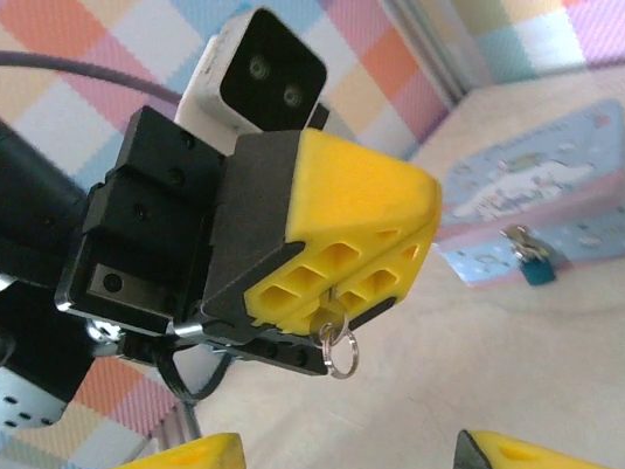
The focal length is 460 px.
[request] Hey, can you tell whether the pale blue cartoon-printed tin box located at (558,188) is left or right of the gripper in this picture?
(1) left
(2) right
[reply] 2
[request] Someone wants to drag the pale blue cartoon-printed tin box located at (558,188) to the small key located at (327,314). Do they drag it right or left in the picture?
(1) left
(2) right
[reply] 1
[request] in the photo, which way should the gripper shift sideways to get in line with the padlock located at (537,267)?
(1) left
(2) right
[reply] 2
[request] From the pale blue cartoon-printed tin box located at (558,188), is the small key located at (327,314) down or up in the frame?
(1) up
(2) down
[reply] 2
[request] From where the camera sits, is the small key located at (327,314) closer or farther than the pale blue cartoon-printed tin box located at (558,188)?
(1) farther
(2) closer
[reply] 2
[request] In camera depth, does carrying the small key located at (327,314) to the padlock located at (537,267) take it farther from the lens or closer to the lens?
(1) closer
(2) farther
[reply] 2
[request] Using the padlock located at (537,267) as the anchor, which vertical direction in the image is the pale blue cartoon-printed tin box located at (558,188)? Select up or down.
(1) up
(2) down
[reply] 1
